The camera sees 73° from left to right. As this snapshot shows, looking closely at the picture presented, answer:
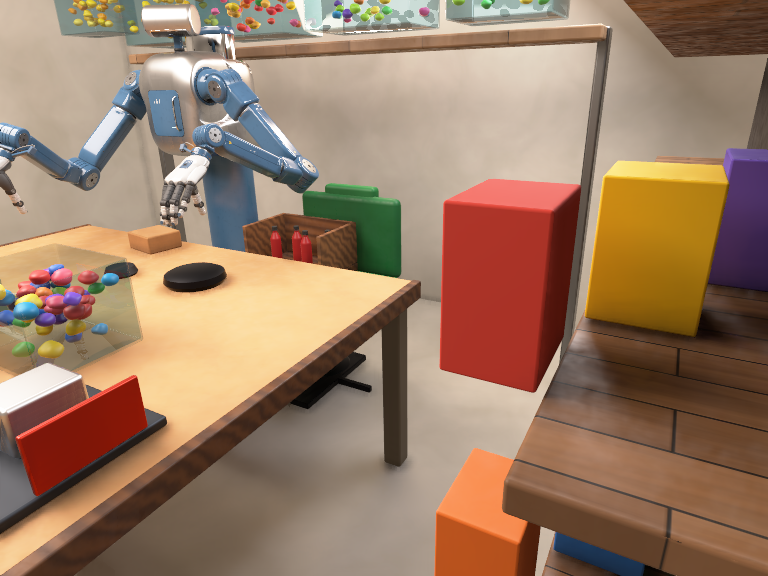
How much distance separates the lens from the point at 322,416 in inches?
87.77

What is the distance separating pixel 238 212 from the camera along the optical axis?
2.488 m

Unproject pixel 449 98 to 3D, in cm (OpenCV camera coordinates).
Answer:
(36.6, -105.8, 290.8)

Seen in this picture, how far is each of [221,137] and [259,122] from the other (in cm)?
34.7

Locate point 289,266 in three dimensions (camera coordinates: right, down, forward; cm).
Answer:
(-33.7, -7.7, 185.7)

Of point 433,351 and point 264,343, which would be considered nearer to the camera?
point 264,343

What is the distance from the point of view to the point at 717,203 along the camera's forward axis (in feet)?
1.606

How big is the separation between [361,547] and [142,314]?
0.955 metres

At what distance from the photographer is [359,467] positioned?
192.8 cm

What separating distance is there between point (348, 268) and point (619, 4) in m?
1.736

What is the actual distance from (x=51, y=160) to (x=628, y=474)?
2.256m

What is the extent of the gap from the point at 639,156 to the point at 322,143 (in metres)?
1.887

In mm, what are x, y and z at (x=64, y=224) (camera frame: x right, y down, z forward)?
(-2332, -464, 3804)

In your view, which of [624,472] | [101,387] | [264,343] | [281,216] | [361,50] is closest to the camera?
[624,472]

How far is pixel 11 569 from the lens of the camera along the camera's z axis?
27.45 inches

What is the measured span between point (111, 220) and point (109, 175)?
1.144 ft

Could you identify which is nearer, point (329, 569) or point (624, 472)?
point (624, 472)

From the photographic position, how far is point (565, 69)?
2.581 m

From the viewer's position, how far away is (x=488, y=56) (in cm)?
273.6

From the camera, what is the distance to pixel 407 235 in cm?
332.6

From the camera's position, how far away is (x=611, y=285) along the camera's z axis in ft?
1.840

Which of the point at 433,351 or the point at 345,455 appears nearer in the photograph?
the point at 345,455

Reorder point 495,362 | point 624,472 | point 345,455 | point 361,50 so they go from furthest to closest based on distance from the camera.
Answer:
point 361,50
point 345,455
point 495,362
point 624,472
